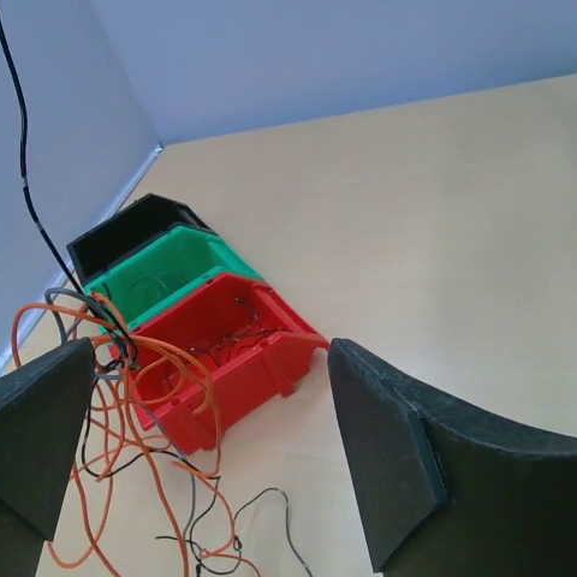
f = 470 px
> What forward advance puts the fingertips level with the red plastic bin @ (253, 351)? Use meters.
About 0.132 meters
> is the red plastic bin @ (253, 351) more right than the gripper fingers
Yep
